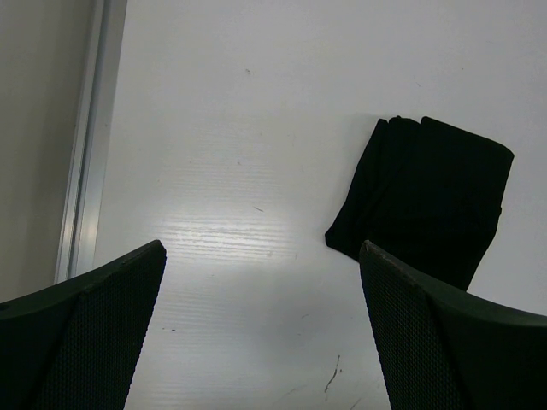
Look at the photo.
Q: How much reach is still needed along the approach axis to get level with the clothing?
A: approximately 17.4 cm
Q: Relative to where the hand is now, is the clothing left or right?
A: right
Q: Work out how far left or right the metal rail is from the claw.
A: left by 20.6 cm
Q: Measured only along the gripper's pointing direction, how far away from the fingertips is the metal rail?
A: approximately 18.6 cm
